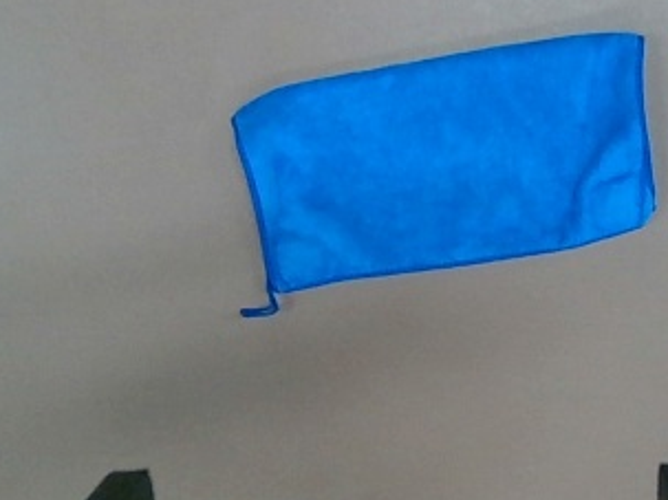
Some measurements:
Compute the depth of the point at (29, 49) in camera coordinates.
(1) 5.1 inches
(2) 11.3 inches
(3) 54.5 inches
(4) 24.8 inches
4

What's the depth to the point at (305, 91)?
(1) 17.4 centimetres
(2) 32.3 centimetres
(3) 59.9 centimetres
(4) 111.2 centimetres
3

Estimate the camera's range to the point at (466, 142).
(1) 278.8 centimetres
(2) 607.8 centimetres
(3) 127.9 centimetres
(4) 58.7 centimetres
4

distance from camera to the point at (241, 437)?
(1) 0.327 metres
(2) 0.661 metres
2

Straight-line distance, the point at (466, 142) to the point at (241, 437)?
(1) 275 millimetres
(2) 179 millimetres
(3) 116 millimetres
1

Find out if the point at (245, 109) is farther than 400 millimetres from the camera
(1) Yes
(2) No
1

